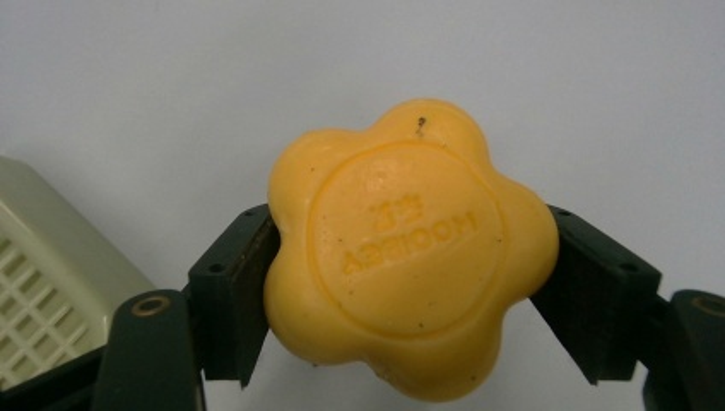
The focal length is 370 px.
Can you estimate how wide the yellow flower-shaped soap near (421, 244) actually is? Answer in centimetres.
5.8 cm

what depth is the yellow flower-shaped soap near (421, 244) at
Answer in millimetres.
68 mm

